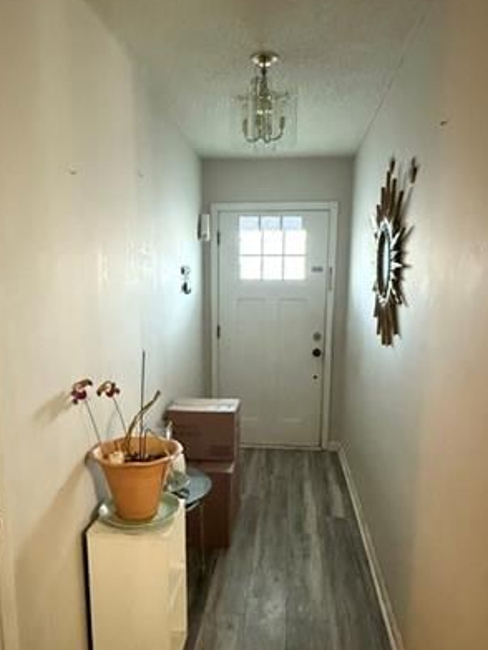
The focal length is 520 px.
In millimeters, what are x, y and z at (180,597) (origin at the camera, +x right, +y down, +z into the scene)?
(-254, 1088, 1968)

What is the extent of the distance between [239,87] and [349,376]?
7.10 ft

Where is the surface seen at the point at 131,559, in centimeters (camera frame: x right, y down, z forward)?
(-40, 85, 179)

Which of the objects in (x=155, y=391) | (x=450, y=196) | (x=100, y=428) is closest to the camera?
(x=450, y=196)

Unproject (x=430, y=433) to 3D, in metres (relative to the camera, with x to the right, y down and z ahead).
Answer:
(0.62, 0.37, 1.73)

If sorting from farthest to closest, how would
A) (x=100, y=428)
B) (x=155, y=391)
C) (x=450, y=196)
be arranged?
(x=155, y=391) → (x=100, y=428) → (x=450, y=196)

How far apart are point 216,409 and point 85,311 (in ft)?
4.43

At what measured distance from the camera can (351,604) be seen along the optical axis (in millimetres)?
2340

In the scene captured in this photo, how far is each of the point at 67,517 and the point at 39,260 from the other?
86 cm

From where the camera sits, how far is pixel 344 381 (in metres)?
4.27

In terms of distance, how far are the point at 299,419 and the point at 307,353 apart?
1.92 ft

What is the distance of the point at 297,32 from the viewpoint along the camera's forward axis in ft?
7.21

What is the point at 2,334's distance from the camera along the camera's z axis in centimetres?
132

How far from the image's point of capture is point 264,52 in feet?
7.82

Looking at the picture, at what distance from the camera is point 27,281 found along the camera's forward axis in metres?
1.46

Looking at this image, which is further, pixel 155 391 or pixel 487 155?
pixel 155 391

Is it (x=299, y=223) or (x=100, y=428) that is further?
(x=299, y=223)

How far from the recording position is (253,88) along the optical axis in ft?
8.98

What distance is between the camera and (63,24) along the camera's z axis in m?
1.77

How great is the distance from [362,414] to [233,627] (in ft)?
5.12

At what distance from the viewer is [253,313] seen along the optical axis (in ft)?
14.7

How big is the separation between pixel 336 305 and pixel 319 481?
1486 mm

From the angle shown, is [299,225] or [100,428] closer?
[100,428]
